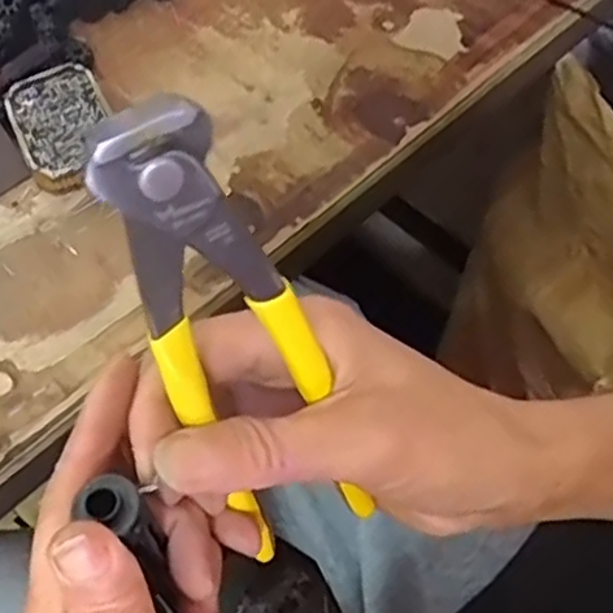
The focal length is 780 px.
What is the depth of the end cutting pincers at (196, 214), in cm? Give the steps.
Edge pixels: (175, 94), (306, 401)
Actual size ≈ 9.5 cm
Apparent size = √((306 - 175)² + (401 - 94)²) = 334 px
Distance from the camera = focal length · actual size / apparent size = 780 · 9.5 / 334 = 22.2 cm
